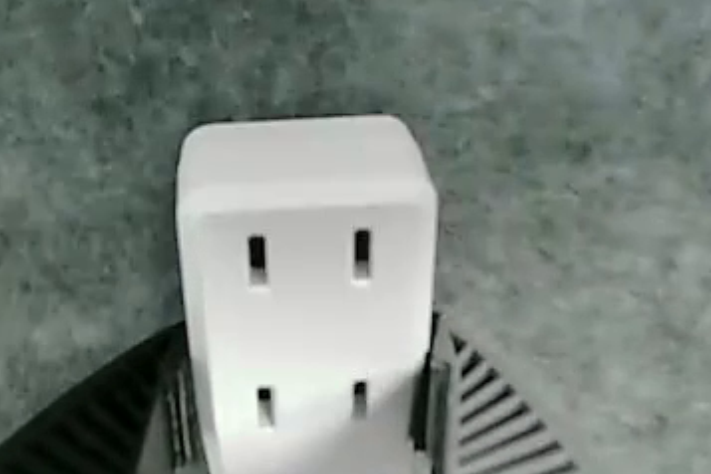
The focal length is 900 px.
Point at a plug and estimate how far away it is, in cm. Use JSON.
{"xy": [307, 218], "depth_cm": 10.4}
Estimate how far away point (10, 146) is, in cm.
12.2
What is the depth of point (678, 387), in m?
0.14
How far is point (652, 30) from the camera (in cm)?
11.5
